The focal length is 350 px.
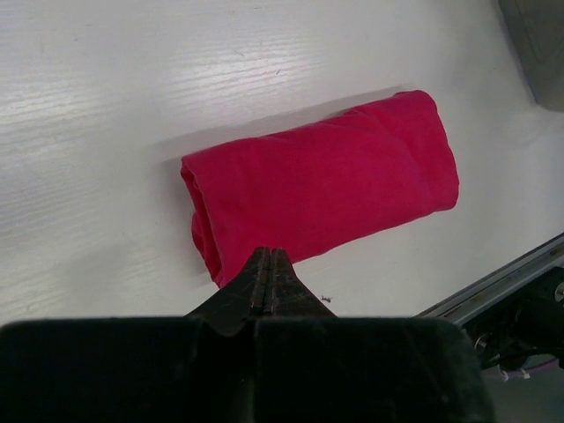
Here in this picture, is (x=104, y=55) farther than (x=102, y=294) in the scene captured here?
No

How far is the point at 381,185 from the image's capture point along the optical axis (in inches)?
10.23

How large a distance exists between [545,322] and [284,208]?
39.8 cm

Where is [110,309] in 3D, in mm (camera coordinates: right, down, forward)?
(-120, 64, 236)

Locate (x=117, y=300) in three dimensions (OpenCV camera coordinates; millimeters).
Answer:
(-115, 58, 237)

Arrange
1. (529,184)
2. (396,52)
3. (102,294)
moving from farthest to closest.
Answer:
(529,184)
(396,52)
(102,294)

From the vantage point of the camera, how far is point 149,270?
24.2 centimetres

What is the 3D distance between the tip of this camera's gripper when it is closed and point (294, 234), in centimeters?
8.9

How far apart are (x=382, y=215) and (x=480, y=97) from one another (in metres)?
0.198

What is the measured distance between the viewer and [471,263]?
40.6 cm

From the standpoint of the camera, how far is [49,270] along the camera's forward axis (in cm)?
21.5

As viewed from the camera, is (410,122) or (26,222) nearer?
(26,222)

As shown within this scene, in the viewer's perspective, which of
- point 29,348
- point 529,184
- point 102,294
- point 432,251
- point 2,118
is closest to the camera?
point 29,348

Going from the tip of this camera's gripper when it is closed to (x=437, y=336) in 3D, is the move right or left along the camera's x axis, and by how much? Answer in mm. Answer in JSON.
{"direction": "right", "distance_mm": 21}

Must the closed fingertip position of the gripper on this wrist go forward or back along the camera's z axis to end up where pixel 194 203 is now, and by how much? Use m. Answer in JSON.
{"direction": "forward", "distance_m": 0.078}

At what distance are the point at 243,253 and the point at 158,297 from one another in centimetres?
7.8

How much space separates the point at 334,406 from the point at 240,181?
194 mm

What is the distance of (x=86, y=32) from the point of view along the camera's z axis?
19.9 centimetres

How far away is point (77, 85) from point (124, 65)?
3.0 cm

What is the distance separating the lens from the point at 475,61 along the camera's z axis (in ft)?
1.119

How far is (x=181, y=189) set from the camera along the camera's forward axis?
241 mm

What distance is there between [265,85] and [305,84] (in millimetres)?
33

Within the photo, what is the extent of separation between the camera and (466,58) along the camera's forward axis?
335mm

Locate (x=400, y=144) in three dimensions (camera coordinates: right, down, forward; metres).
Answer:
(0.090, -0.056, 0.268)

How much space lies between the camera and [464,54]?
0.333m

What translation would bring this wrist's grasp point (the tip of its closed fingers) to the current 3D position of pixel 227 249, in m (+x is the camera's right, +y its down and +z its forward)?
(-0.030, 0.005, 0.069)
